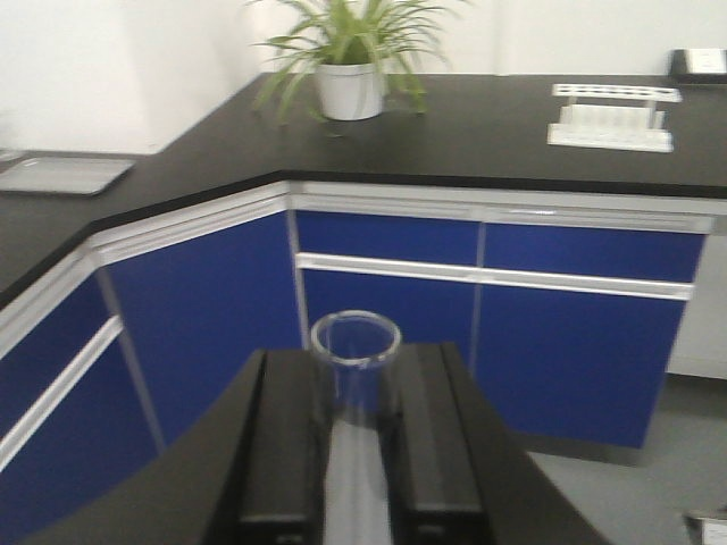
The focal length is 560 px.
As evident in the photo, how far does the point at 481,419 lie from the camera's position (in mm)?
89

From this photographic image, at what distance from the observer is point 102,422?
3.334ft

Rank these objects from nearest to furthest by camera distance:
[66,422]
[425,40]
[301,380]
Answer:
[301,380], [66,422], [425,40]

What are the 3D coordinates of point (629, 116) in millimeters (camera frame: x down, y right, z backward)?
(-253, 532, -1082)

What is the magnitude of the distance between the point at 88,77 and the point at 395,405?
1.174 meters

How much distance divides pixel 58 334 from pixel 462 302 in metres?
0.757

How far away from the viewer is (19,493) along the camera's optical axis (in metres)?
0.825

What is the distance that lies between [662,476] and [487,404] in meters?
1.541

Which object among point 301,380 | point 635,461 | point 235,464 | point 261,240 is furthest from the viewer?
point 635,461

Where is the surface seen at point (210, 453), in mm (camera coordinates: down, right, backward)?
(28, -19, -77)

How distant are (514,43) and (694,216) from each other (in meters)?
0.772

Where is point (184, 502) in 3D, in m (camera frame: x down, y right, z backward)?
(0.031, -0.020, -0.067)

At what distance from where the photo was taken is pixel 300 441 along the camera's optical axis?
0.087m

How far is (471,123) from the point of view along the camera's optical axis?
124.4 cm

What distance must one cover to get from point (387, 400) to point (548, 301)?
111.8cm

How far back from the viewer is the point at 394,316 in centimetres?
123.1

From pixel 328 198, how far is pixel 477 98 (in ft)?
1.763

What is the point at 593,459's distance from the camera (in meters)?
1.401

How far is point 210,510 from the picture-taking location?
0.065 meters

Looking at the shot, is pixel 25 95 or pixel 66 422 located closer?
pixel 66 422

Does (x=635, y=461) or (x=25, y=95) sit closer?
(x=25, y=95)

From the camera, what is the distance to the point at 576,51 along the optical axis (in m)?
1.532

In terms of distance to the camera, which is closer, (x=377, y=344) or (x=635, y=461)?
(x=377, y=344)
